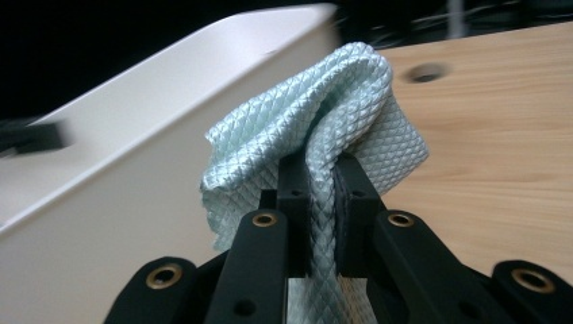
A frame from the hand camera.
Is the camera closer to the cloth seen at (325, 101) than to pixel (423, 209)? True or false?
True.
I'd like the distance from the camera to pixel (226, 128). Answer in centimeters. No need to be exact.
10 centimeters.
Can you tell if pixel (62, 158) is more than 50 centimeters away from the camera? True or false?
False.
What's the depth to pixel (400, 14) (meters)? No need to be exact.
1.57 meters.
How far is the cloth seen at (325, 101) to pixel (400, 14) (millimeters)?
1765 millimeters.
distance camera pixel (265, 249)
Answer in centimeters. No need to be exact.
6 centimeters.
